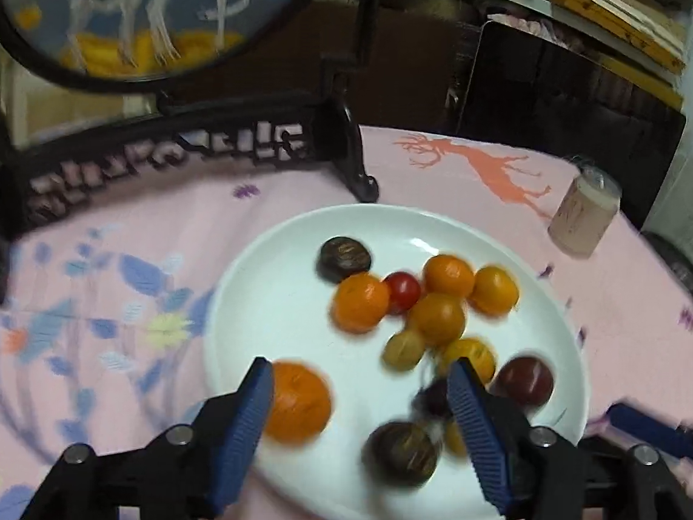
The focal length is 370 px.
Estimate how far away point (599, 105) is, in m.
1.06
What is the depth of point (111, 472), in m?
0.06
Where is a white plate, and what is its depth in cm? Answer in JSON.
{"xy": [270, 308], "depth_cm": 24.6}
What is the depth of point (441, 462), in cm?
19.3
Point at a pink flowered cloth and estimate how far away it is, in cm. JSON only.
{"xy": [91, 352], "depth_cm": 20.1}
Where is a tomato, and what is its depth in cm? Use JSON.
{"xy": [405, 286], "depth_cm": 25.7}
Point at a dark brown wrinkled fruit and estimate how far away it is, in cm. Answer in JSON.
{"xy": [401, 454], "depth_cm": 16.9}
